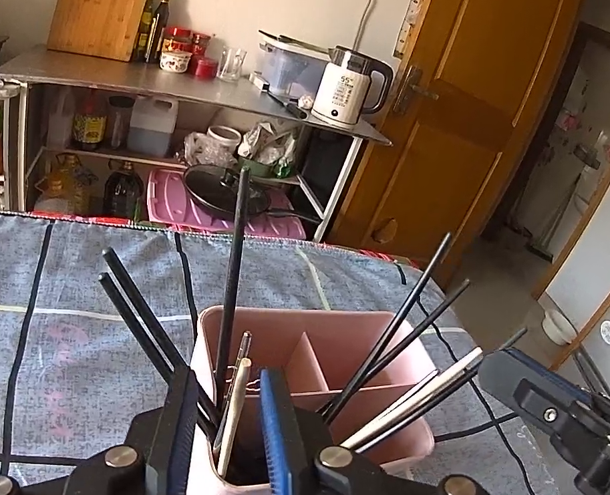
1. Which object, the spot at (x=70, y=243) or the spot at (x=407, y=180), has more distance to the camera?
the spot at (x=407, y=180)
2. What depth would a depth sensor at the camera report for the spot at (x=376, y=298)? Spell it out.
fifty-five centimetres
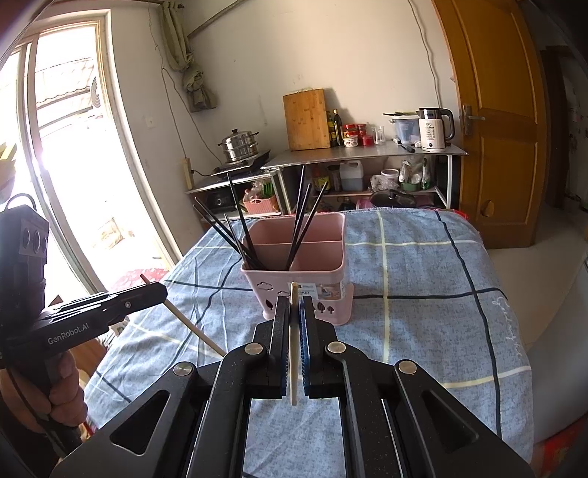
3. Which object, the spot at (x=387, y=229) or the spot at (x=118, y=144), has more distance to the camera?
the spot at (x=118, y=144)
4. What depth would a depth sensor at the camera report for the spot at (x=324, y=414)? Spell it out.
twenty-one centimetres
